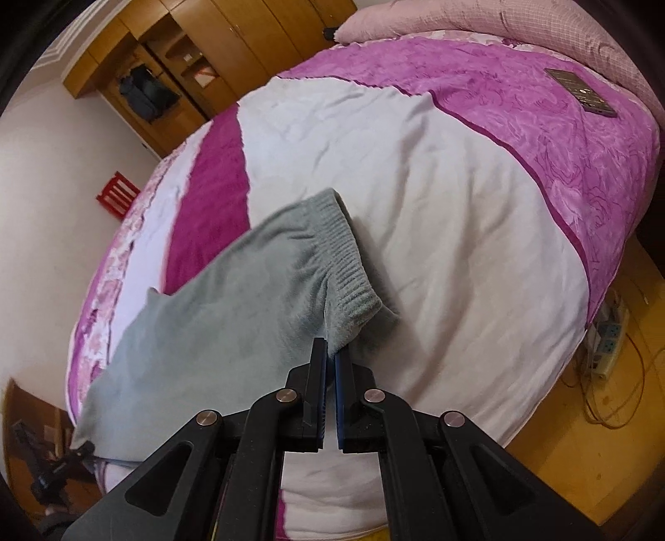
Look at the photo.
- How far does the spot at (294, 185) lie from the point of view of this shot (centimeters)? Roughly is fine. Answer in JSON.
- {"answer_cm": 28}
- Is the spot at (381, 206) nearer than 10 centimeters to the camera or not? Answer in JSON.
- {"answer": false}
- Would you say the spot at (416, 305) or the spot at (286, 281) is farther from the camera? Answer in JSON.
- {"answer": "spot at (286, 281)"}
- Is the spot at (508, 290) less than 23 centimeters from the camera? Answer in JSON.
- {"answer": true}
- Between the spot at (381, 206) and the spot at (286, 281), how far is it (centimeters)? Roughly is fine. Answer in JSON.
- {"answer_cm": 10}
- how much further is the spot at (210, 95) than the spot at (217, 231) from the cam
Give it in centimeters. Roughly is fine. Answer in JSON.
- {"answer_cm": 177}
